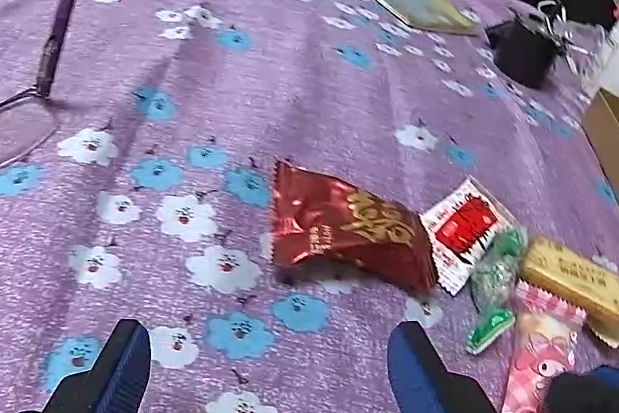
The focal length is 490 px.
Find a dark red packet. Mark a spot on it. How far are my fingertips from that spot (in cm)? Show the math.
Where the fingertips would meet: pixel (267, 327), depth ≈ 13.1 cm
Dark red packet: pixel (330, 216), depth ≈ 19.3 cm
Forward = object depth - fingertip depth = 19.3 - 13.1 = 6.2 cm
Right of the fingertips ≈ 2.5 cm
Down from the fingertips ≈ -2.8 cm
Distance = √(forward² + right² + down²) = √(6.2² + 2.5² + (-2.8)²) = 7.2 cm
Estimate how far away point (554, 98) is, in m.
0.414
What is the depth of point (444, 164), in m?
0.273
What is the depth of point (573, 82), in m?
0.471
